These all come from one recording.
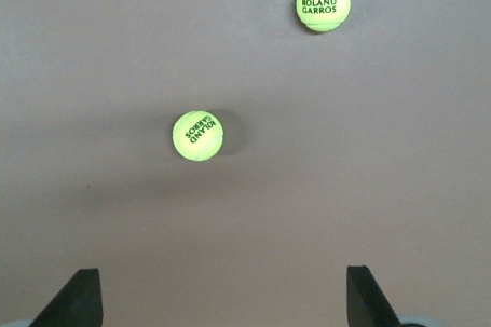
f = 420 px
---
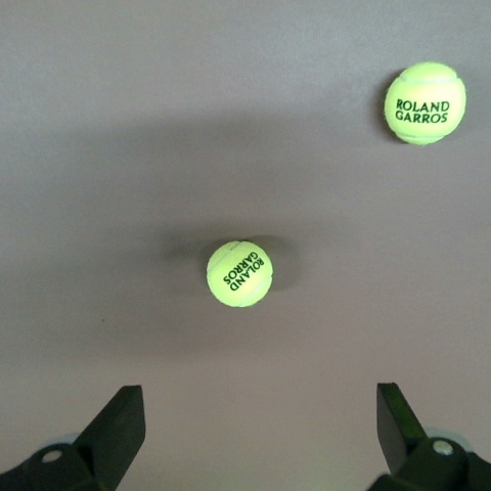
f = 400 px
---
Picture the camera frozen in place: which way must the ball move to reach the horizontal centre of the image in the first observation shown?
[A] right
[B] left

[B]

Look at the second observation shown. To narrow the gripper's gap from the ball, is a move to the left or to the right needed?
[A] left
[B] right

[B]

